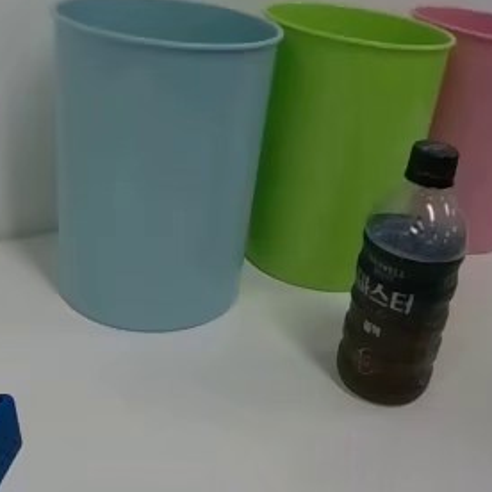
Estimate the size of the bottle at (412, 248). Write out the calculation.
Real size: about 17.0 cm
Edge pixels: (374, 402), (439, 142)
Size in the image = sqrt((439 - 374)^2 + (402 - 142)^2) = 268 px
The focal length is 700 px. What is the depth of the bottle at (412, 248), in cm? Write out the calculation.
Depth = focal length * real size / size in the image = 700 * 17.0 / 268 = 44.4 cm
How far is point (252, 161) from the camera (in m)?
0.485
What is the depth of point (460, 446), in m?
0.421
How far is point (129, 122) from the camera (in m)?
0.428
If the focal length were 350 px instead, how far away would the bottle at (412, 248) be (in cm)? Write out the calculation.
Depth = focal length * real size / size in the image = 350 * 17.0 / 268 = 22.2 cm
